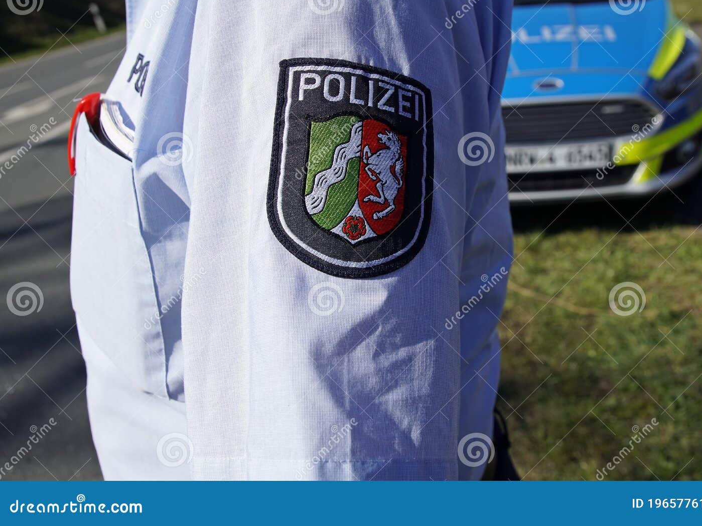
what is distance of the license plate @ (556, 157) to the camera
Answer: The depth of the license plate @ (556, 157) is 4.86 m.
